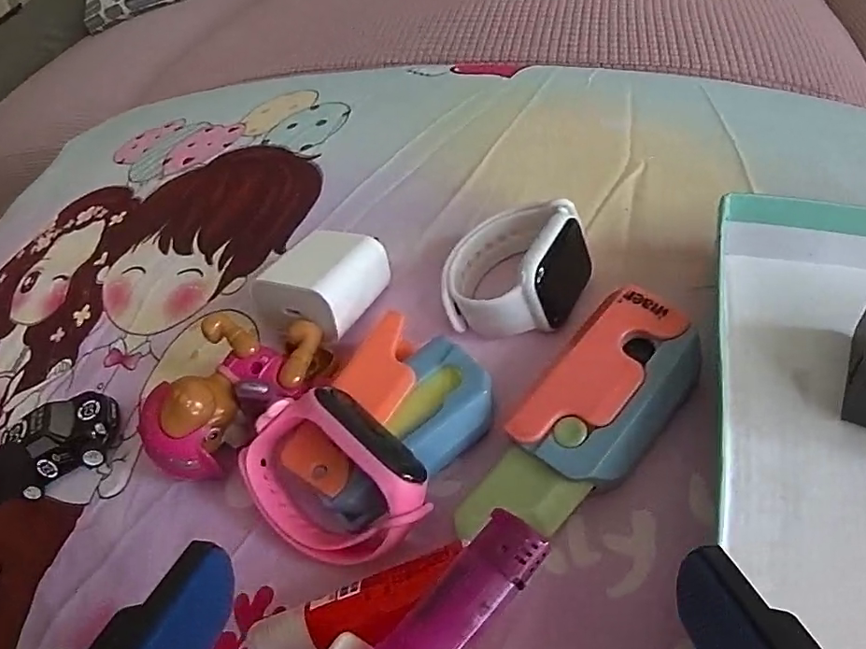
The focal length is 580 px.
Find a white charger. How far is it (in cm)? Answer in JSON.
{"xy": [324, 276], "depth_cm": 21.3}
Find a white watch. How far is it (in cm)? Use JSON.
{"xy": [525, 267], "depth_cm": 19.3}
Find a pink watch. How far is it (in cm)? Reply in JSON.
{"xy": [338, 472], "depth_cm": 18.1}
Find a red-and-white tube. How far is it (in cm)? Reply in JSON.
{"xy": [366, 608], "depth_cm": 15.1}
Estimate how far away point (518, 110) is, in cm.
30.0
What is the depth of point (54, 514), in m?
0.22
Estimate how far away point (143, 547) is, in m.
0.20
